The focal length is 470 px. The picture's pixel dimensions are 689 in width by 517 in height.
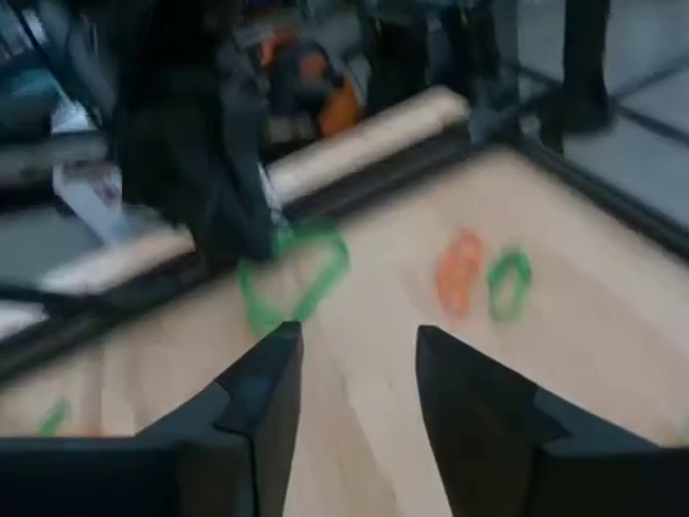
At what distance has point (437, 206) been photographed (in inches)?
21.25

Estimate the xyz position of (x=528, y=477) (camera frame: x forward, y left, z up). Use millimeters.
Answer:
(62, -24, -29)

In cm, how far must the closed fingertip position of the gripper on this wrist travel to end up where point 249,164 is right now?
13.9

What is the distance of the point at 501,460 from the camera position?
0.225ft

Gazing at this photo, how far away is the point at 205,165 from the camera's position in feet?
0.687

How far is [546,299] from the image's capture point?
41.4 centimetres

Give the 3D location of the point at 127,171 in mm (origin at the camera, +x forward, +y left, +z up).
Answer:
(205, 99, 39)

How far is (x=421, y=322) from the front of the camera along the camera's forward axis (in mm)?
431

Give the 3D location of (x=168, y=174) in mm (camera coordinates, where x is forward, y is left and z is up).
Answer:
(213, 82, 39)

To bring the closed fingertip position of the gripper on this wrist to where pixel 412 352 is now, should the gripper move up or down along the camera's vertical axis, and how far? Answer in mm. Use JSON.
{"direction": "down", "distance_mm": 63}

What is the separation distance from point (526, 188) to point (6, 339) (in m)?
0.638

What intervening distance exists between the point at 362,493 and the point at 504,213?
31.5 centimetres

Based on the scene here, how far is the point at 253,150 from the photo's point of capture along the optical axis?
8.99 inches

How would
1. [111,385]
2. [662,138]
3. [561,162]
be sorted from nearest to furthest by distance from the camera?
1. [111,385]
2. [561,162]
3. [662,138]

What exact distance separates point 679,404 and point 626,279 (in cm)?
11.4

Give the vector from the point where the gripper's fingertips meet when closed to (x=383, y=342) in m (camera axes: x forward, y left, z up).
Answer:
(0.316, -0.031, -0.057)

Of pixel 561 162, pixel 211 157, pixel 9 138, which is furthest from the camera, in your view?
pixel 561 162

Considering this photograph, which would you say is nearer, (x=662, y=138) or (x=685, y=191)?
(x=685, y=191)

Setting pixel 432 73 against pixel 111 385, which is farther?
pixel 432 73

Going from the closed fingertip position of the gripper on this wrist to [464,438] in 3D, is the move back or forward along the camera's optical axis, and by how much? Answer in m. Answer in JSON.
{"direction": "back", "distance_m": 0.030}

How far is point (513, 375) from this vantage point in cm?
8.1

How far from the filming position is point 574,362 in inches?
14.40

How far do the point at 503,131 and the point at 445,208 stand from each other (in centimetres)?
13.0

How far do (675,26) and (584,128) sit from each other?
92.4 cm

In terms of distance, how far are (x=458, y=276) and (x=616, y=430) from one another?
1.313 ft

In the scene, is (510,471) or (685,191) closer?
(510,471)

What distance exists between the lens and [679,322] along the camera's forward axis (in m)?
0.368
